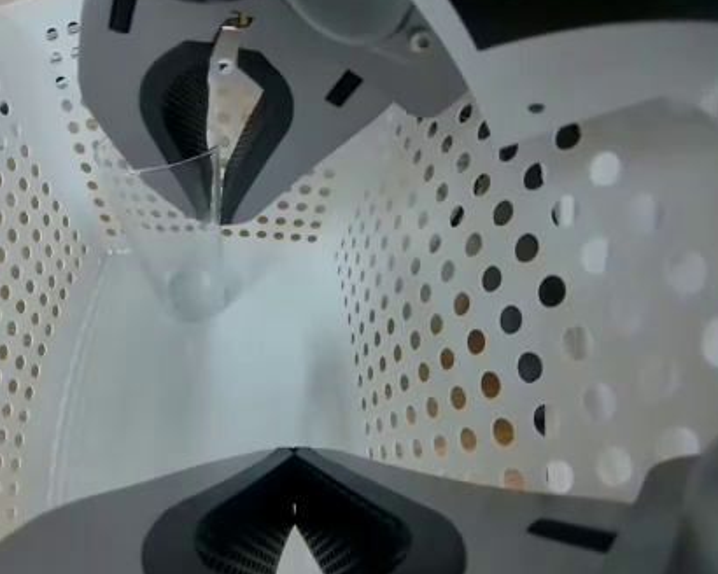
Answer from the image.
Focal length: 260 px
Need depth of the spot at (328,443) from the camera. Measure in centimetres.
18.0

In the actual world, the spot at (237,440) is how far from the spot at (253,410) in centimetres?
2.6

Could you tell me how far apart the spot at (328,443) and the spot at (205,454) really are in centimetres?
9.3

